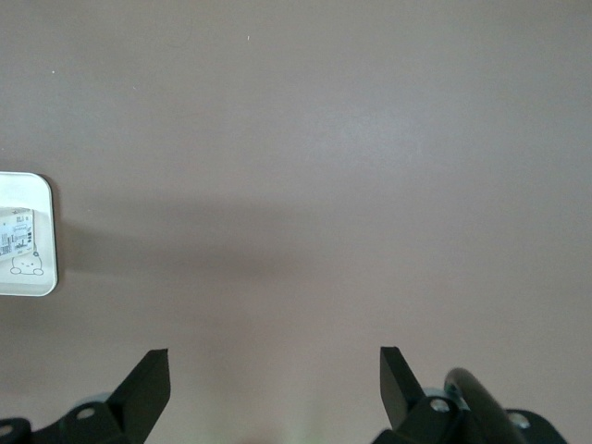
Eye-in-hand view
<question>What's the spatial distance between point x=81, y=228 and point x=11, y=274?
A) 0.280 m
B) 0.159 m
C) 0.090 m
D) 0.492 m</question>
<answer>B</answer>
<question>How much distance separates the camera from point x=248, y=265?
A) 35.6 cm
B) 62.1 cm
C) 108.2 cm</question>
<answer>B</answer>
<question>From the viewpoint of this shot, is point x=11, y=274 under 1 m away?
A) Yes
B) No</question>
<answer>A</answer>
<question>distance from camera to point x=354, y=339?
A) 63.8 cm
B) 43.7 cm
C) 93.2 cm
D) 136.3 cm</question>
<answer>A</answer>
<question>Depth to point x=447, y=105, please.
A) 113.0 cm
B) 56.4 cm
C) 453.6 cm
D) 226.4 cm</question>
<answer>B</answer>
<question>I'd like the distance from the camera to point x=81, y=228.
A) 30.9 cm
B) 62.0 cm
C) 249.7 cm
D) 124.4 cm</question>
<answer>B</answer>
